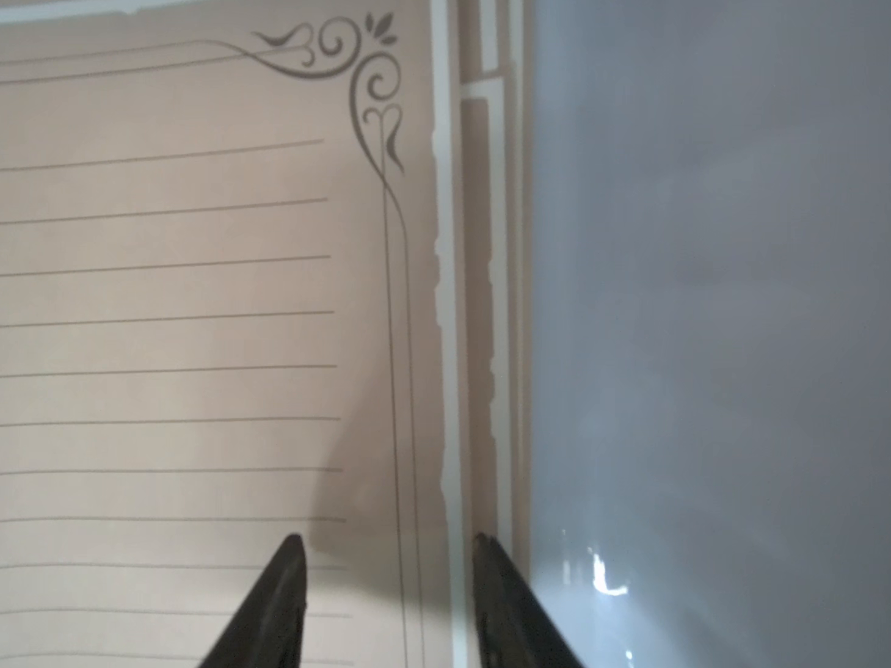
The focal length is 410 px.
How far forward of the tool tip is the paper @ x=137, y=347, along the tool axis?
0.023 m
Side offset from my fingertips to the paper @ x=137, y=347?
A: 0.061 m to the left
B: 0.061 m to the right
A
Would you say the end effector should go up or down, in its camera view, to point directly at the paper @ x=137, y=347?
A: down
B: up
B
